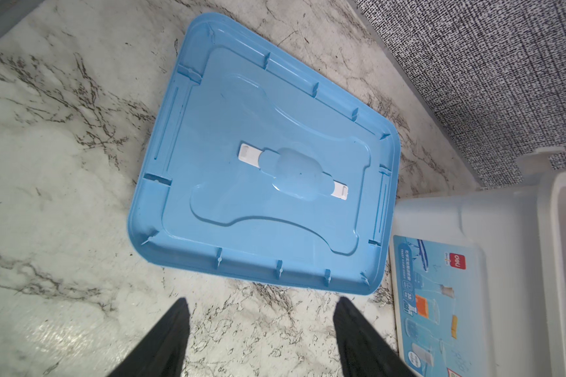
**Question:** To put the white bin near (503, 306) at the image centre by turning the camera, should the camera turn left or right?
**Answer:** right

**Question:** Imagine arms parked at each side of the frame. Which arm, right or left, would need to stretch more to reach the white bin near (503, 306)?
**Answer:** left

